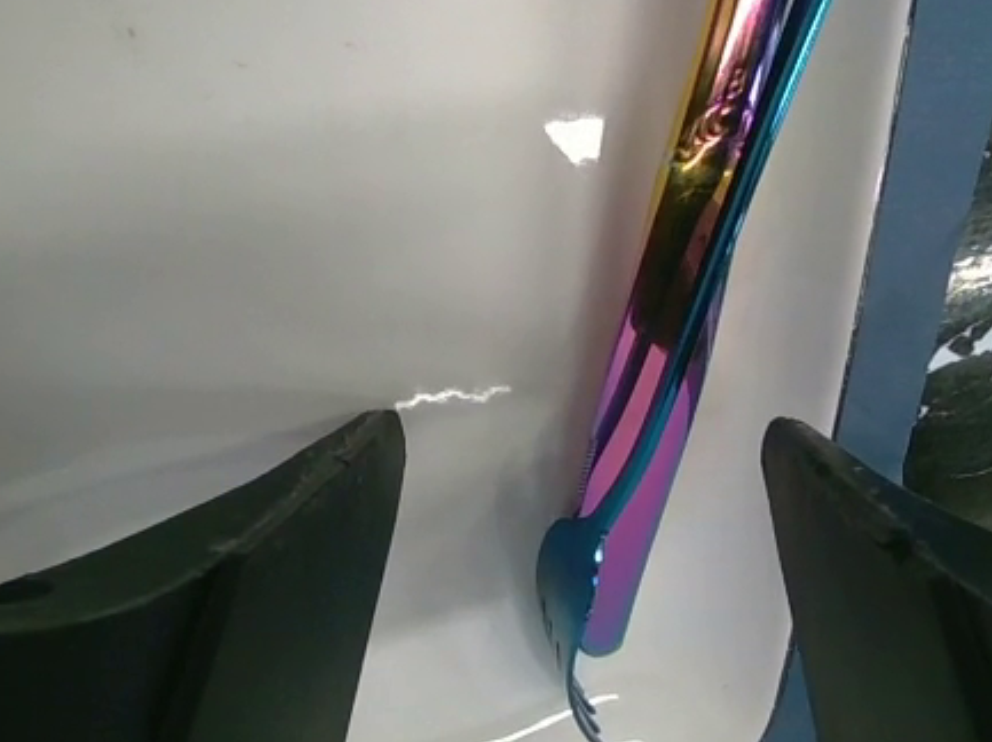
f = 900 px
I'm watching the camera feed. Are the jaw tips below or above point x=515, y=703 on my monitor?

Above

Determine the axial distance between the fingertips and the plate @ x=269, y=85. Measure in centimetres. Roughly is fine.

2 centimetres

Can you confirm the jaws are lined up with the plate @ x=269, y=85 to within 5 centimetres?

No

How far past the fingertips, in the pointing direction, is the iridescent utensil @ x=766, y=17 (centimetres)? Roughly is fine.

3 centimetres

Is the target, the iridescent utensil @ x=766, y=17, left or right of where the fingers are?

Right

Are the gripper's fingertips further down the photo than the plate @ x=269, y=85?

Yes

